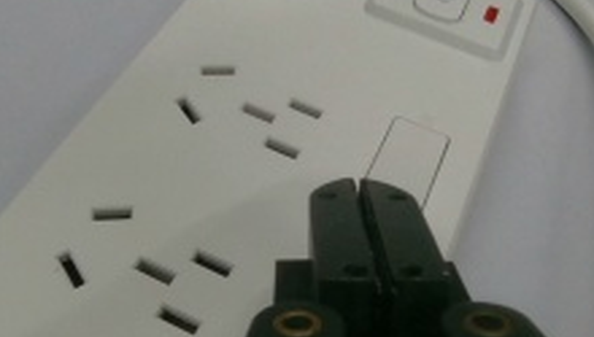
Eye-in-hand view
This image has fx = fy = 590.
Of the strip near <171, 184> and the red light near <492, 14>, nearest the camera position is the strip.
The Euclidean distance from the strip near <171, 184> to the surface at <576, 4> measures 0.149 m.
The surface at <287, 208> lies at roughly 0.122 m from the camera.
